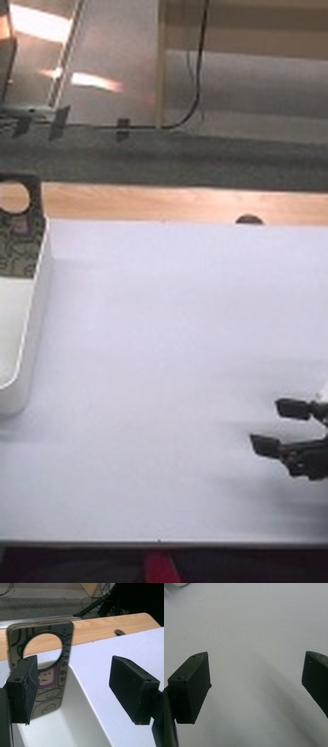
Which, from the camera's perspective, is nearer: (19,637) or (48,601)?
(19,637)

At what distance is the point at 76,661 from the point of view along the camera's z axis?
0.357 metres

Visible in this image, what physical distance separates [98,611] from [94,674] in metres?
1.541

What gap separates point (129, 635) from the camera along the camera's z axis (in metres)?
0.505

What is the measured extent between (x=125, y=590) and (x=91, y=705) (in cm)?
153.7

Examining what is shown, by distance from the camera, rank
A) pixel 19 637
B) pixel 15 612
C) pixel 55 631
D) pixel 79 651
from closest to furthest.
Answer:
1. pixel 19 637
2. pixel 55 631
3. pixel 79 651
4. pixel 15 612

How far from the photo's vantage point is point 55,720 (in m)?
0.259

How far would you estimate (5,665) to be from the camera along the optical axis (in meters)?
0.276

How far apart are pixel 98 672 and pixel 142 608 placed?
4.209 feet

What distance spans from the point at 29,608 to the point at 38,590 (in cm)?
34.6

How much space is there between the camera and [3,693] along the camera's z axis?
66mm

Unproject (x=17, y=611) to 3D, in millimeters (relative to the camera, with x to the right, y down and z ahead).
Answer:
(-595, -497, 1295)

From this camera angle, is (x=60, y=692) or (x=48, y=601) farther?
(x=48, y=601)

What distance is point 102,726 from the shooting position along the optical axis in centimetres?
18.7

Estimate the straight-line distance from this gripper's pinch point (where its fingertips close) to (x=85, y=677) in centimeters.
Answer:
23.2

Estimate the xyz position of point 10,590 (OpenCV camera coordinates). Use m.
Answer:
(-0.720, -0.754, 1.406)

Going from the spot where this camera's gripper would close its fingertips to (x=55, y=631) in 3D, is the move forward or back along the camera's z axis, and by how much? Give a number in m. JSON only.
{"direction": "forward", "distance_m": 0.052}

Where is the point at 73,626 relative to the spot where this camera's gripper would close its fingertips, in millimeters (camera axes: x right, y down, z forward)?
(-3, -48, 64)

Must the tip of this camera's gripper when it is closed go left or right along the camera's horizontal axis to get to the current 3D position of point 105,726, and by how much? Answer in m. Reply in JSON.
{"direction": "right", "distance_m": 0.052}

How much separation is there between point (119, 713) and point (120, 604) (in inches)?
58.60

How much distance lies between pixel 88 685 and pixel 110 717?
0.079 metres

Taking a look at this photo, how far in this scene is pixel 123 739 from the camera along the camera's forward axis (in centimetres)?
30.0

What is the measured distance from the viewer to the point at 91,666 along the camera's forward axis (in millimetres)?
368

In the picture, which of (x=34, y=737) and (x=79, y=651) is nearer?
(x=34, y=737)

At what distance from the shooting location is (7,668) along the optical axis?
0.903 feet

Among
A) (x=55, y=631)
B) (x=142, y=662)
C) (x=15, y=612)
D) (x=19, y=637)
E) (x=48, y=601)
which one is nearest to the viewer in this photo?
(x=19, y=637)

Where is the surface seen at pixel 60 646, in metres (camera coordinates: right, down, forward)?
(-0.058, -0.050, 0.390)
